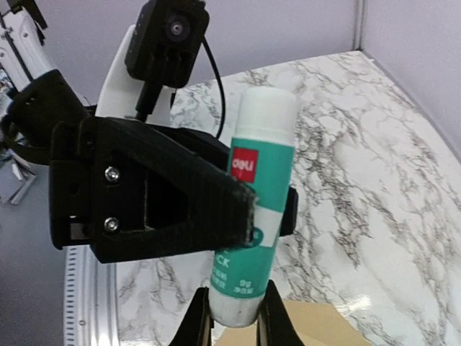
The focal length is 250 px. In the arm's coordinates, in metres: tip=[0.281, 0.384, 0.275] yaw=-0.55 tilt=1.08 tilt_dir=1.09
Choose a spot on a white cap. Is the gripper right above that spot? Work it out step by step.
White cap: pixel (268, 113)
Where the gripper would land: (227, 297)
Offset right in the image ≈ 0.019 m
Offset up in the image ≈ 0.038 m
Image right, in the arm's axes = (cos(yaw), sin(yaw)) = (cos(-0.55), sin(-0.55)) = (0.853, -0.523)
Image up, in the arm's axes = (-sin(yaw), cos(yaw)) = (0.523, 0.853)
Move = offset right × image right + offset up × image up = 0.019 × (0.853, -0.523) + 0.038 × (0.523, 0.853) = (0.036, 0.022) m
Goal = tip + move = (0.281, 0.384) + (0.036, 0.022) = (0.317, 0.406) m
Distance to move = √(0.036² + 0.022²) = 0.042 m
Lined up (within 0.02 m)? 0.042 ≥ 0.02, so no
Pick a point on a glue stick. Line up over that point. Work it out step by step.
Glue stick: pixel (261, 155)
Where the gripper would land: (227, 297)
Offset right in the image ≈ 0.016 m
Offset up in the image ≈ 0.029 m
Image right, in the arm's axes = (cos(yaw), sin(yaw)) = (cos(-0.55), sin(-0.55)) = (0.853, -0.523)
Image up, in the arm's axes = (-sin(yaw), cos(yaw)) = (0.523, 0.853)
Move = offset right × image right + offset up × image up = 0.016 × (0.853, -0.523) + 0.029 × (0.523, 0.853) = (0.029, 0.016) m
Goal = tip + move = (0.281, 0.384) + (0.029, 0.016) = (0.310, 0.400) m
Distance to move = √(0.029² + 0.016²) = 0.033 m
Lined up before moving (within 0.02 m)? 0.033 ≥ 0.02, so no
